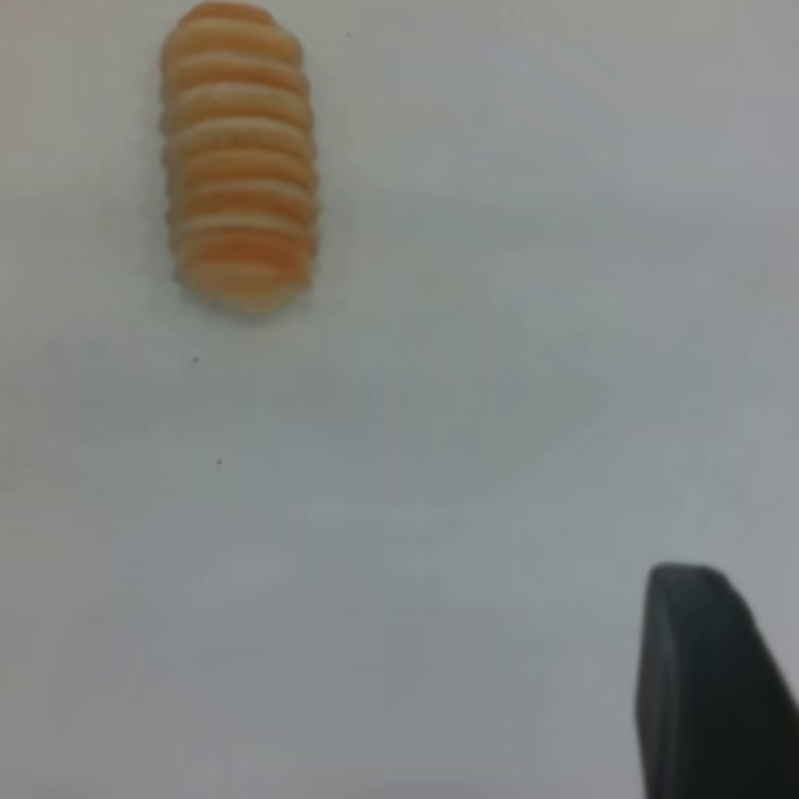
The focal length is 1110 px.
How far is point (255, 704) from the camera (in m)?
0.397
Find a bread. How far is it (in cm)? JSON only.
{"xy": [240, 158], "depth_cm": 44.7}
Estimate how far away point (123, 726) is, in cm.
39.1
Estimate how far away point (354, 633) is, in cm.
40.9
